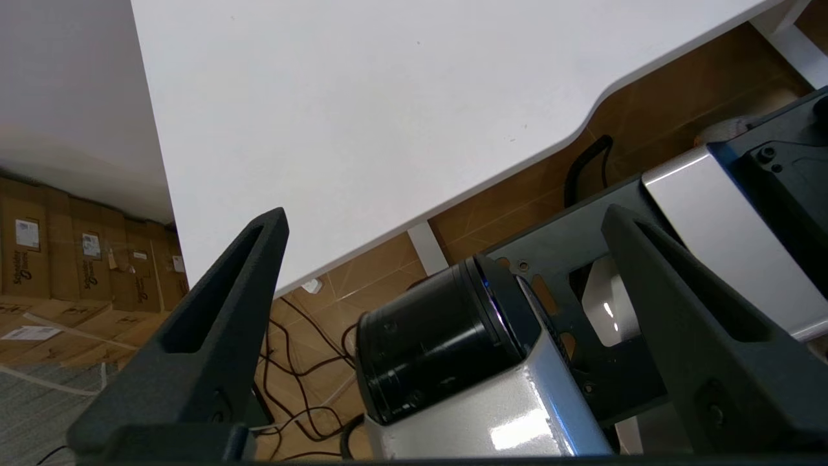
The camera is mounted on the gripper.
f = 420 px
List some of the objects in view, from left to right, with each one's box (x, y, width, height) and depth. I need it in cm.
1. brown cardboard box: [0, 179, 50, 145], 87.8 cm
2. brown cardboard box: [11, 306, 147, 59], 111.8 cm
3. brown cardboard box: [61, 313, 107, 53], 127.0 cm
4. brown cardboard box: [70, 198, 43, 109], 105.6 cm
5. brown cardboard box: [101, 208, 34, 103], 115.2 cm
6. brown cardboard box: [125, 220, 37, 93], 117.0 cm
7. brown cardboard box: [147, 222, 41, 90], 132.6 cm
8. brown cardboard box: [167, 231, 23, 67], 133.3 cm

